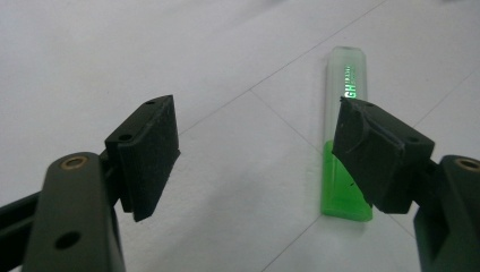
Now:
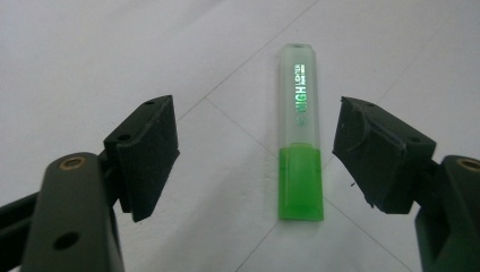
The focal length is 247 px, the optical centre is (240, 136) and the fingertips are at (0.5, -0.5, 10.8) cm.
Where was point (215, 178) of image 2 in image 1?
[254, 166]
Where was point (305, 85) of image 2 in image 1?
[354, 84]
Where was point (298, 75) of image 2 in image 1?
[348, 75]
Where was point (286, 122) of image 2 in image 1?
[333, 118]
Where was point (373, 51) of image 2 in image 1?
[425, 62]
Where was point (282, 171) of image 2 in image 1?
[327, 166]
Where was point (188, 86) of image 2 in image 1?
[232, 79]
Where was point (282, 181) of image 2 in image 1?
[327, 174]
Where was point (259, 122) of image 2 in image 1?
[304, 117]
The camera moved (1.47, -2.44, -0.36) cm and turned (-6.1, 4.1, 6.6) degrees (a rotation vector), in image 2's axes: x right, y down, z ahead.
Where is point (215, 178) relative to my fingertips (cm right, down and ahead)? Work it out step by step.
Same point in image 1: (254, 166)
Lens distortion: small
Corrected for the turn = (254, 166) rotated by (6.1, -4.1, -6.6) degrees = (238, 139)
Shift in y = 139 − 178 = -39 px
Pixels from centre = 139 − 136 = 3 px
Depth = (focal length × move down − pixels from centre × move ahead) ÷ shift = (247 × (-2.44) − 3 × (-0.36)) ÷ (-39) = (-602.68 − (-1.08)) ÷ (-39) = -601.6 ÷ (-39) = 15.4 cm
Right of the camera = (x − centre x) × depth ÷ focal length = (215 − 240) × 15.4 ÷ 247 = -1.6 cm
Down from the camera = (y − centre y) × depth ÷ focal length = (178 − 136) × 15.4 ÷ 247 = 2.6 cm
From the fingertips = (right, down, depth) − fingertips = (-1.6, 2.6, 15.4) − (0.5, -0.5, 10.8) = (-2.1, 3.1, 4.6) cm
Would closing now pinch that exact spot? no
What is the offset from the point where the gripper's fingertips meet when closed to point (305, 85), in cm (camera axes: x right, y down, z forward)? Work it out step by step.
Same point in image 1: (354, 84)
Lens distortion: small
Corrected for the turn = (354, 84) rotated by (6.1, -4.1, -6.6) degrees = (328, 46)
Shift in y = 46 − 85 = -39 px
Pixels from centre = 46 − 136 = -90 px
Depth = (focal length × move down − pixels from centre × move ahead) ÷ shift = (247 × (-2.44) − (-90) × (-0.36)) ÷ (-39) = (-602.68 − 32.4) ÷ (-39) = -635.08 ÷ (-39) = 16.3 cm
Right of the camera = (x − centre x) × depth ÷ focal length = (305 − 240) × 16.3 ÷ 247 = 4.3 cm
Down from the camera = (y − centre y) × depth ÷ focal length = (85 − 136) × 16.3 ÷ 247 = -3.4 cm
From the fingertips = (right, down, depth) − fingertips = (4.3, -3.4, 16.3) − (0.5, -0.5, 10.8) = (3.8, -2.9, 5.5) cm
Would closing now pinch that exact spot? no
